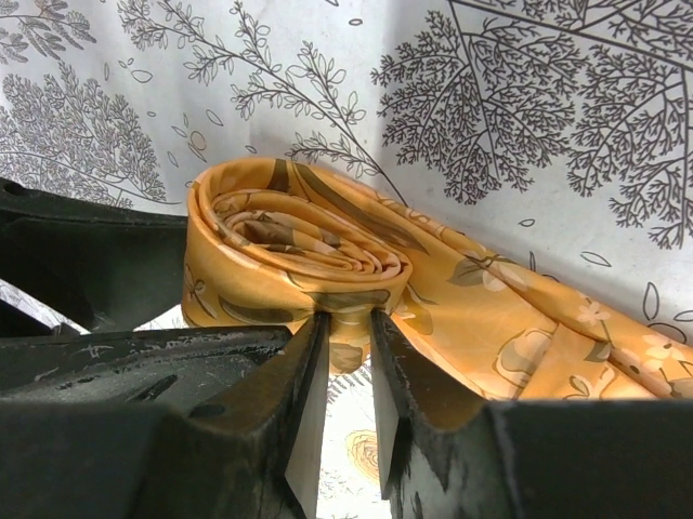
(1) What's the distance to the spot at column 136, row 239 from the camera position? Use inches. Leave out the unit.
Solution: 6.1
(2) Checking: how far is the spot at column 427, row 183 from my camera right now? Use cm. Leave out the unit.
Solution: 13.6
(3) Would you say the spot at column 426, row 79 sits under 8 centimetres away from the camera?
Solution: no
